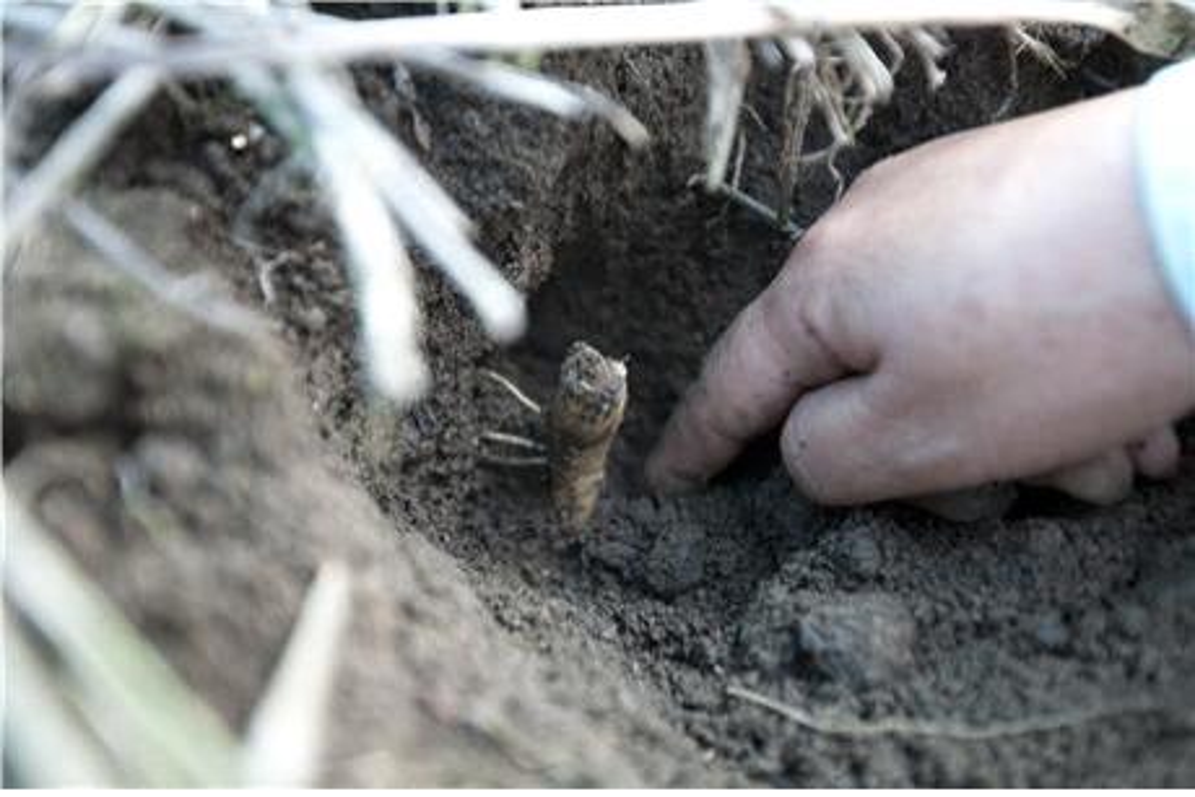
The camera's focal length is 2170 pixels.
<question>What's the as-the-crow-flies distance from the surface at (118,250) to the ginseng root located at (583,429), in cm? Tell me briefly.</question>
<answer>It's about 14.0 centimeters.</answer>
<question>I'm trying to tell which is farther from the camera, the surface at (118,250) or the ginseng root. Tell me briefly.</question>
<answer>The more distant is the ginseng root.</answer>
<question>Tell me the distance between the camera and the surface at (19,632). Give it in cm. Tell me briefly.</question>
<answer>Around 36.7 centimeters.</answer>
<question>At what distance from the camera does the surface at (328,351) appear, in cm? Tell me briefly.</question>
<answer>Depth: 45.8 centimeters.</answer>
